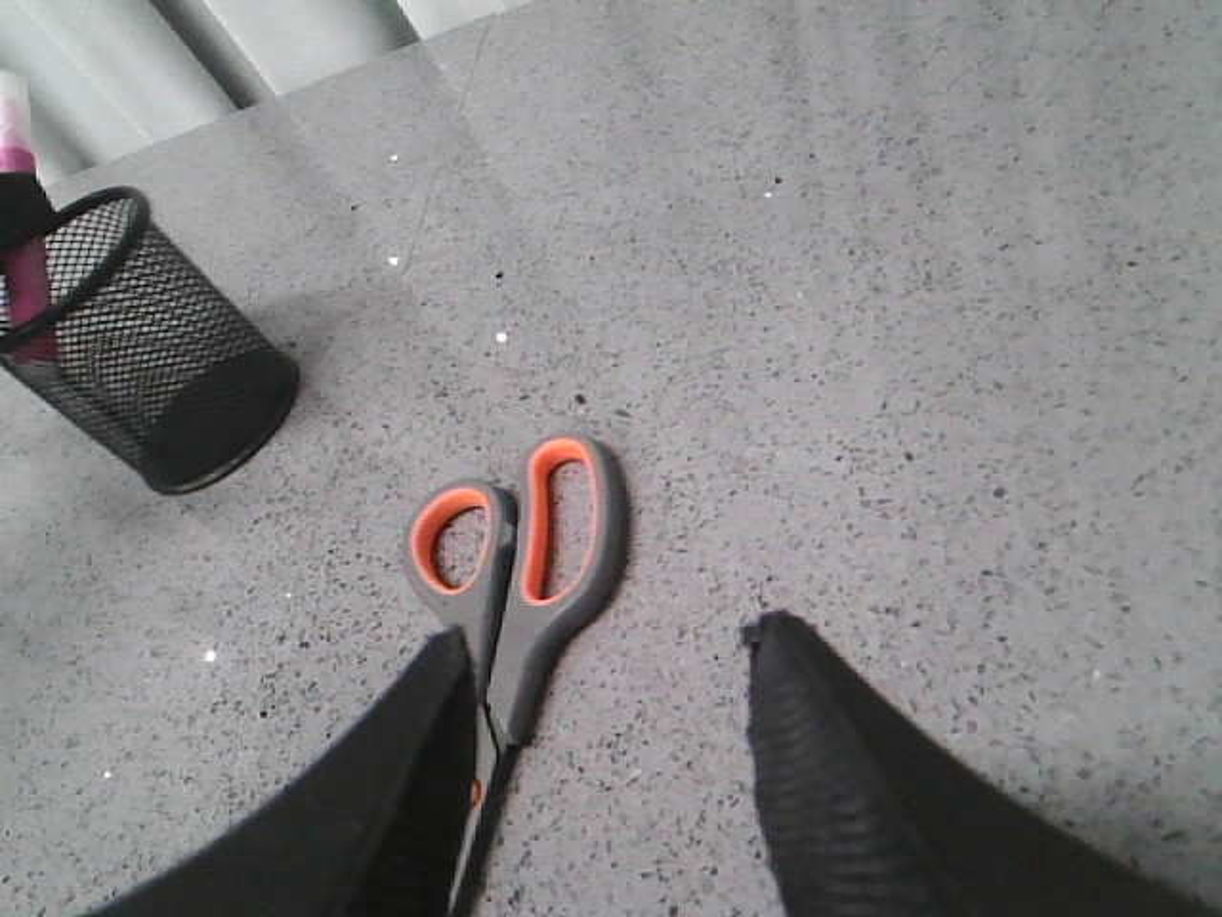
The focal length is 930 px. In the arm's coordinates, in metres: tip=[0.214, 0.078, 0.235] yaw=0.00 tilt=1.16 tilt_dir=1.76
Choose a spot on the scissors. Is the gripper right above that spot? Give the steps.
Scissors: at (516, 625)
Spot straight below the gripper: below the picture
Error right in the picture ~ -0.081 m
Error up in the picture ~ 0.092 m
Picture right, in the arm's axes = (cos(yaw), sin(yaw)) = (cos(0.00), sin(0.00)) = (1.000, 0.000)
Picture up, in the arm's axes = (-sin(yaw), cos(yaw)) = (0.000, 1.000)
Move = error right * picture right + error up * picture up = -0.081 * (1.000, 0.000) + 0.092 * (0.000, 1.000) = (-0.081, 0.092) m
Target = tip + move = (0.214, 0.078) + (-0.081, 0.092) = (0.133, 0.170) m
Distance to move = sqrt((-0.081)**2 + 0.092**2) = 0.123 m
Lined up (within 0.02 m)? 0.123 >= 0.02, so no
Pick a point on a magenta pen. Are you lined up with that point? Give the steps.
Magenta pen: at (23, 266)
Spot straight below the gripper: below the picture
Error right in the picture ~ -0.235 m
Error up in the picture ~ 0.233 m
Picture right, in the arm's axes = (cos(yaw), sin(yaw)) = (cos(0.00), sin(0.00)) = (1.000, 0.000)
Picture up, in the arm's axes = (-sin(yaw), cos(yaw)) = (0.000, 1.000)
Move = error right * picture right + error up * picture up = -0.235 * (1.000, 0.000) + 0.233 * (0.000, 1.000) = (-0.235, 0.233) m
Target = tip + move = (0.214, 0.078) + (-0.235, 0.233) = (-0.021, 0.311) m
Distance to move = sqrt((-0.235)**2 + 0.233**2) = 0.331 m
Lined up (within 0.02 m)? 0.331 >= 0.02, so no
